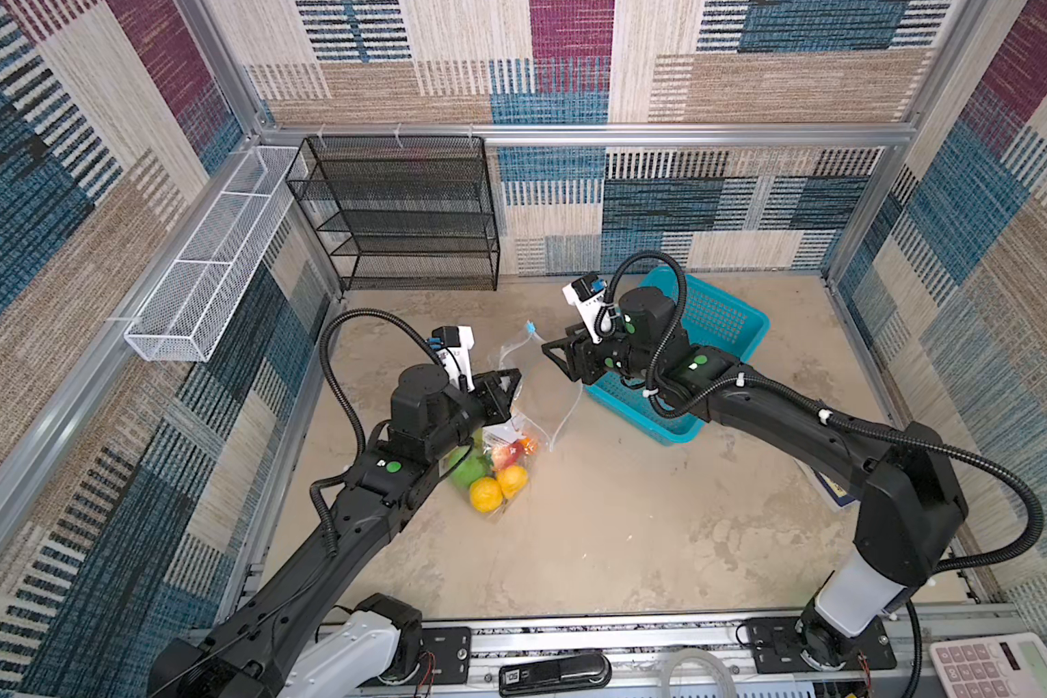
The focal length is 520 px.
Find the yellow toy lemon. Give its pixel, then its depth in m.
(513, 479), 0.877 m
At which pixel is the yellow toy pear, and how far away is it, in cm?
(486, 491), 85.3 cm
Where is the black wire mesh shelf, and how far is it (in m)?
(398, 212), 1.124 m
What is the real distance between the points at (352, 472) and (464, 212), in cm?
70.1
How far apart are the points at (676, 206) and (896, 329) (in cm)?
50.9
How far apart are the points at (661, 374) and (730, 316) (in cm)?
48.3
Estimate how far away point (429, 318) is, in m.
1.159
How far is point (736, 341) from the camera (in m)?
1.074
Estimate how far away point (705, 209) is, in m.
1.136
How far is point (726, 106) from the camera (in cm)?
94.8
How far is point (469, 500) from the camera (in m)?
0.861
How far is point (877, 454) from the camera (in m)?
0.469
